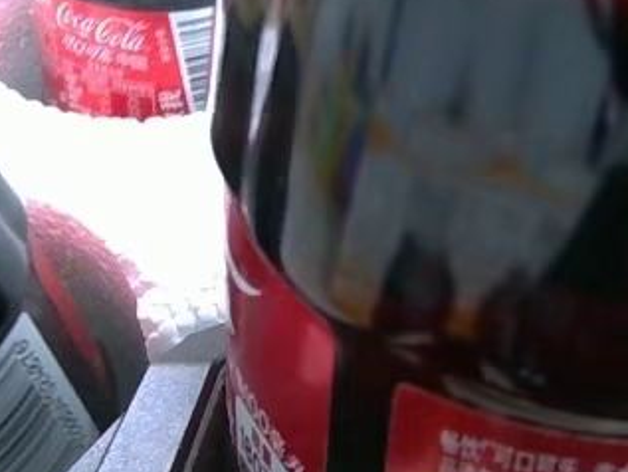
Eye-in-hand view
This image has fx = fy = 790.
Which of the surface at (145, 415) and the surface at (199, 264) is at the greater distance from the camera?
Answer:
surface at (199, 264)
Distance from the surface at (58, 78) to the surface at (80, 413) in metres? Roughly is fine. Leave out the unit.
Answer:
0.07
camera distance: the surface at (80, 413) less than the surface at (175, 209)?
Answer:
Yep.
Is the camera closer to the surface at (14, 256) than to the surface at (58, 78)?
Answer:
Yep.
